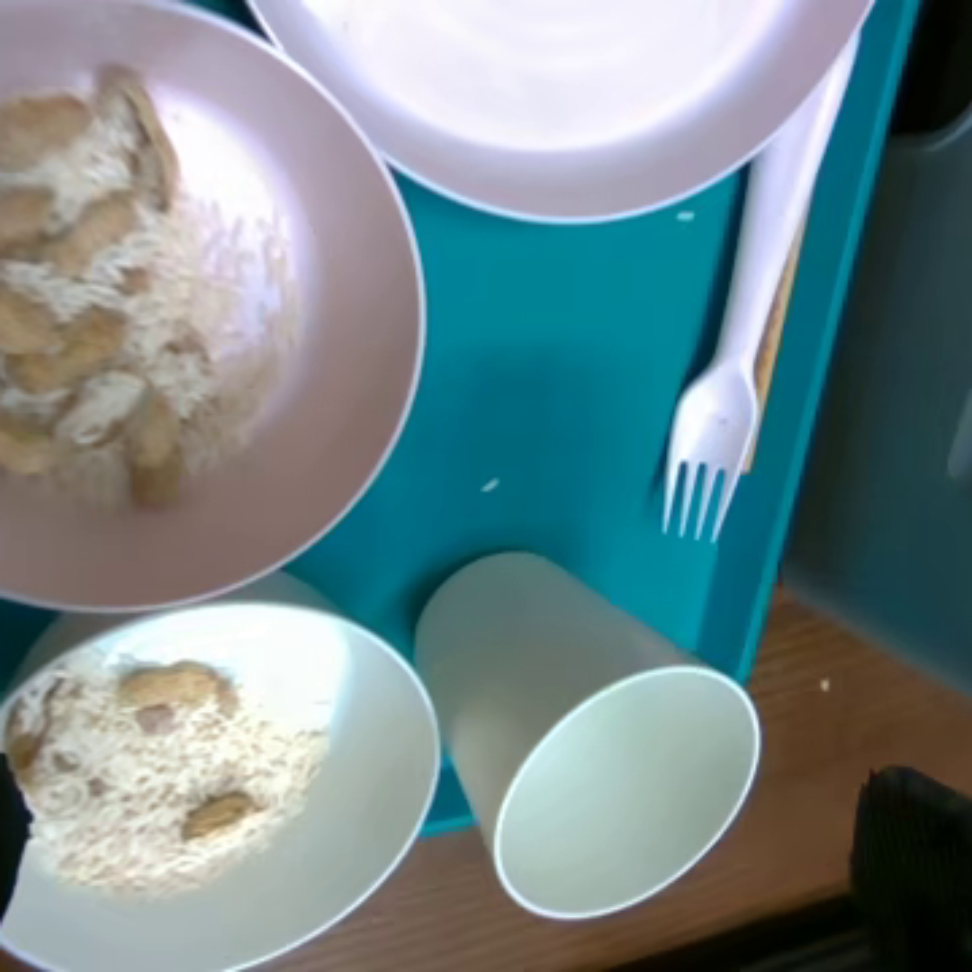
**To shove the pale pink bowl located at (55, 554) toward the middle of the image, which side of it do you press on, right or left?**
left

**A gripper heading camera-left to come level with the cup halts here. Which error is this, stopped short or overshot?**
overshot

